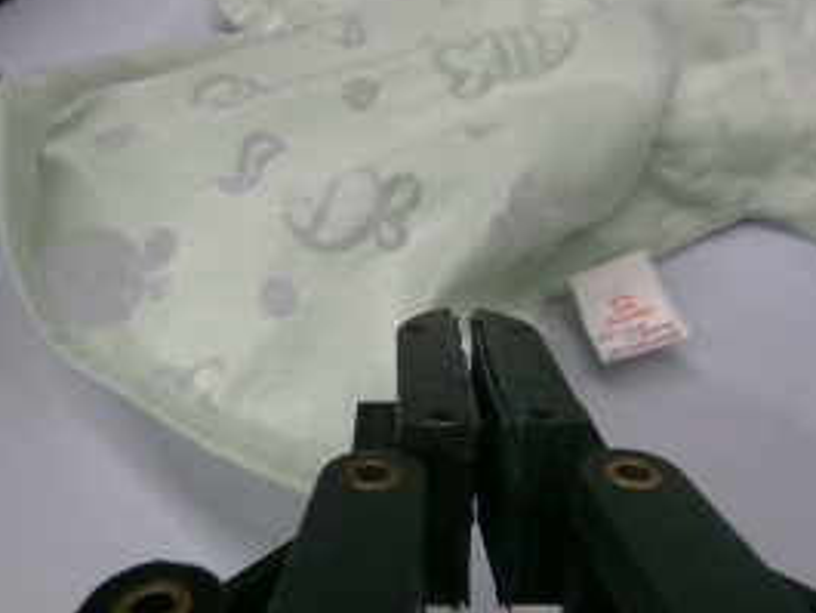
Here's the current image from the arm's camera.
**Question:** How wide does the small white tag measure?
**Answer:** 2.1 centimetres

